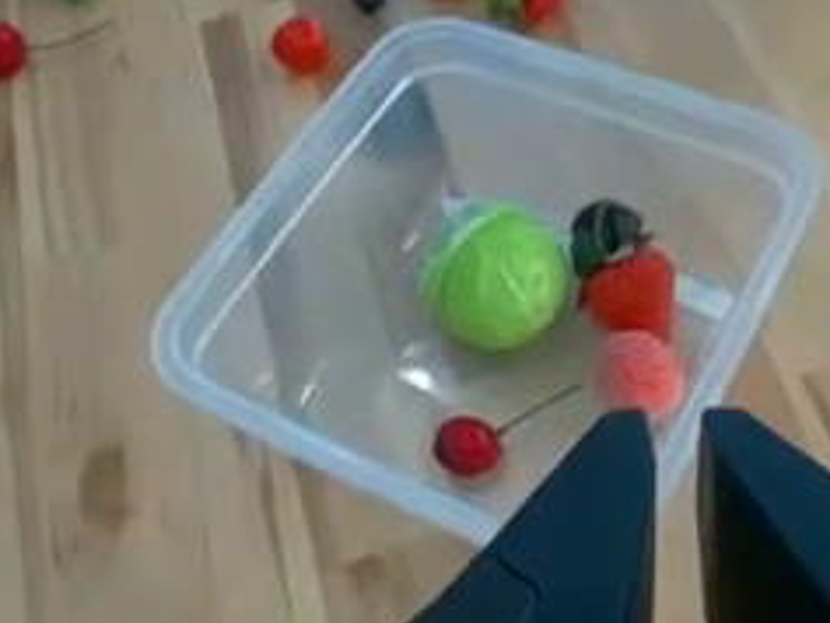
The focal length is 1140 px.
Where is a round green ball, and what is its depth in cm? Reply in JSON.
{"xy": [499, 285], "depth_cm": 38.8}
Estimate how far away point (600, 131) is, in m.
0.424
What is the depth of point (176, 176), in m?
0.481
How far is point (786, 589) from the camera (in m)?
0.076
